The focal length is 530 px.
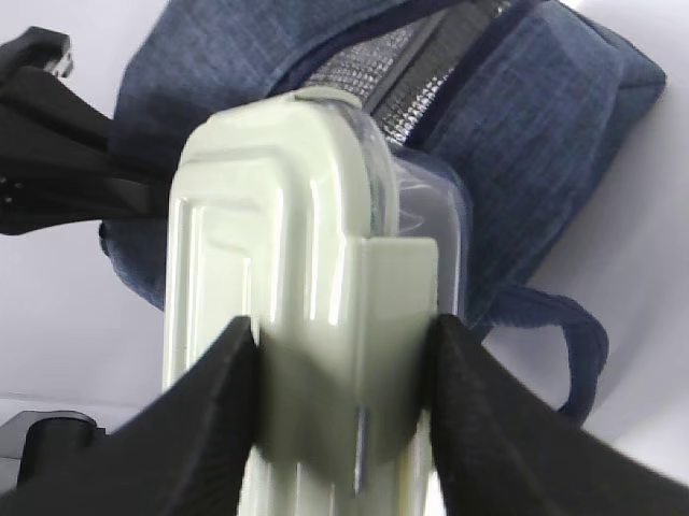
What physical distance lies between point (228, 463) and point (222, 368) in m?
0.015

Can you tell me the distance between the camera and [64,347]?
28.63 inches

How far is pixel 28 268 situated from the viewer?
690 mm

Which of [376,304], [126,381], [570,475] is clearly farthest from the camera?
[126,381]

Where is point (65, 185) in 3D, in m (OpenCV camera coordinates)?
(-0.113, -0.021, 0.213)

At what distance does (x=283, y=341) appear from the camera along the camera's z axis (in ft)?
0.333

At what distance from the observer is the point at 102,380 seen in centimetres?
75.1

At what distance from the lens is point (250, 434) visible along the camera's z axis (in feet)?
0.336

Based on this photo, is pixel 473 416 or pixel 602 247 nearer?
pixel 473 416

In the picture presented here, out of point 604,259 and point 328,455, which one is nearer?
point 328,455

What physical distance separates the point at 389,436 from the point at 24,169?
0.594ft

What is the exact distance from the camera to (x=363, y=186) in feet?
0.319

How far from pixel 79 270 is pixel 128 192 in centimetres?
57.1

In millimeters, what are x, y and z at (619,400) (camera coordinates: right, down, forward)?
(126, 75, 246)

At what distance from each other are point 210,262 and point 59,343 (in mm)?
703

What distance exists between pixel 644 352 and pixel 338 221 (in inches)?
8.17

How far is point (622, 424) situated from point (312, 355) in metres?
0.209

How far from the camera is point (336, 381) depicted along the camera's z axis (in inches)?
3.71

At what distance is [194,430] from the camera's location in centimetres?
7.4

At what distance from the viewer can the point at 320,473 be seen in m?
0.098

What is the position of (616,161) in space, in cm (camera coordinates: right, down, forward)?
(13.8, -3.9, 27.2)

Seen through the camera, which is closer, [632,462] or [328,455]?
[632,462]

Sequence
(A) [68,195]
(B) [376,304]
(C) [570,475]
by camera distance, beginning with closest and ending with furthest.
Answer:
(C) [570,475], (B) [376,304], (A) [68,195]
